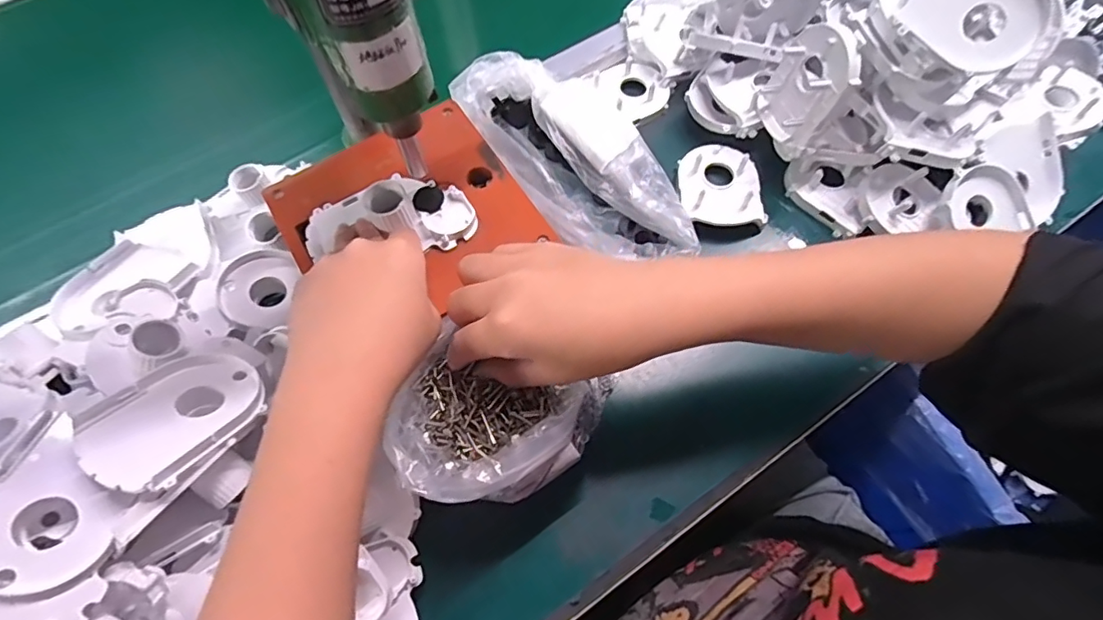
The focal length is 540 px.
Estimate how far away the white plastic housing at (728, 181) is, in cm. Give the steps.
Edges: (677, 185), (760, 185)
Physical size ≈ 6.7 cm
Apparent size = 760 - 677 = 83 px
Distance = focal length × physical size / apparent size = 540 × 6.7 / 83 = 43.6 cm
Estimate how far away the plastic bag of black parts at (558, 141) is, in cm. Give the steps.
Edges: (494, 52), (654, 257)
Physical size ≈ 20.4 cm
Apparent size = √((654 - 494)² + (257 - 52)²) = 260 px
Distance = focal length × physical size / apparent size = 540 × 20.4 / 260 = 42.4 cm
